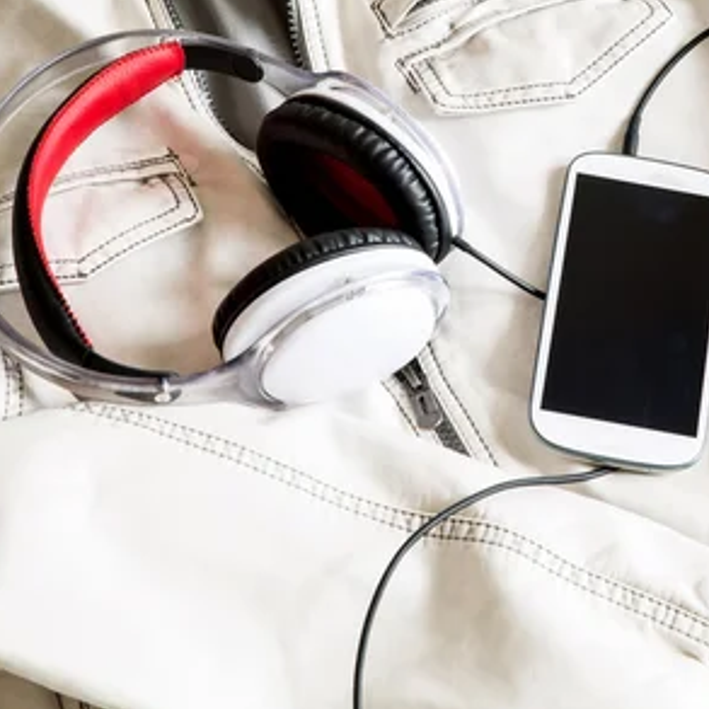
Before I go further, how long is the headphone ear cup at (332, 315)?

The longest measurement of the headphone ear cup at (332, 315) is around 9.2 cm.

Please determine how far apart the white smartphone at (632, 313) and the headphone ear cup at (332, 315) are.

The actual distance between the white smartphone at (632, 313) and the headphone ear cup at (332, 315) is close to 16.0 cm.

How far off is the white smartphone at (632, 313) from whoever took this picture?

From the lens, the white smartphone at (632, 313) is about 90.4 cm away.

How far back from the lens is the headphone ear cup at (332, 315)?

From where the picture was taken, the headphone ear cup at (332, 315) is about 80.6 cm away.

